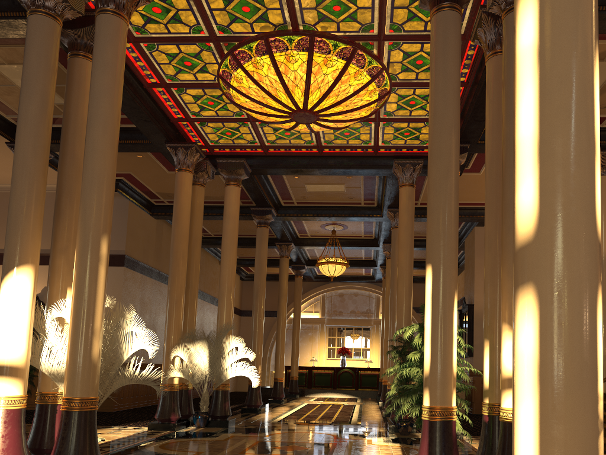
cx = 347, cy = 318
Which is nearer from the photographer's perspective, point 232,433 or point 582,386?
point 582,386

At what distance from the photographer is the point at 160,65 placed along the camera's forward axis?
8.45 meters

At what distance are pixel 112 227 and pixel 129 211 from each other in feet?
2.09

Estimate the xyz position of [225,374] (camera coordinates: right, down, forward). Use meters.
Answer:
(-2.48, 1.16, 10.90)

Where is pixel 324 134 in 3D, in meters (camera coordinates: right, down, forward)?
(-0.47, -3.88, 10.83)

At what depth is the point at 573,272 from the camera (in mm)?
2031

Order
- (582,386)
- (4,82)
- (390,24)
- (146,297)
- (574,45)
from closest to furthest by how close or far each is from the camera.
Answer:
(582,386) → (574,45) → (390,24) → (4,82) → (146,297)

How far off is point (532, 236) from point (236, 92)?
25.9 ft

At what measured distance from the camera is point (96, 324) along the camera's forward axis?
225 inches

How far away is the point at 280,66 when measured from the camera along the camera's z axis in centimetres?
784

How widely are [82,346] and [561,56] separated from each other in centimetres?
528

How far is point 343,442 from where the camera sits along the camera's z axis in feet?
29.9

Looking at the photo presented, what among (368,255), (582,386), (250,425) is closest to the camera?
(582,386)

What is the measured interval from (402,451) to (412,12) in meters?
6.43

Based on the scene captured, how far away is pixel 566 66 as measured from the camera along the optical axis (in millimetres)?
2116

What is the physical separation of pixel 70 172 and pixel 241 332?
2132 cm

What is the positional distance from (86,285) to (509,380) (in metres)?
4.71

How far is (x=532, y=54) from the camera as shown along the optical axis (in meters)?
2.19

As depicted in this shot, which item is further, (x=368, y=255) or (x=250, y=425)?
(x=368, y=255)

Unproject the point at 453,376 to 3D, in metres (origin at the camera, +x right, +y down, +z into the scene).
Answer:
(1.17, 0.60, 5.44)

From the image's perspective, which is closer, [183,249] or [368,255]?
[183,249]

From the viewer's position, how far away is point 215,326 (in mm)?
23148

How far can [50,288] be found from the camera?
6540 millimetres
